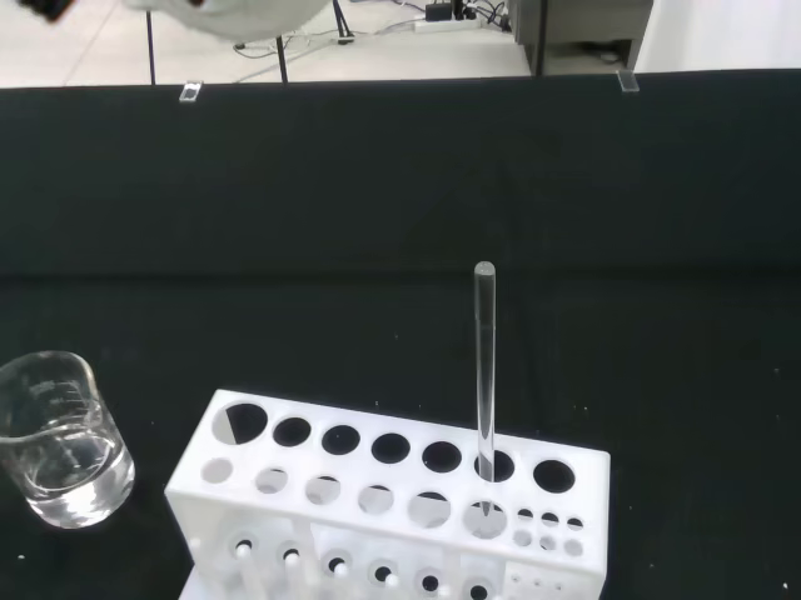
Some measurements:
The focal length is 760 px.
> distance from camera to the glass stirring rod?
about 28.3cm
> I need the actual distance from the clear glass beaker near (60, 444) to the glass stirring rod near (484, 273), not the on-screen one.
about 29.2cm
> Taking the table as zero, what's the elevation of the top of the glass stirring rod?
about 24.6cm
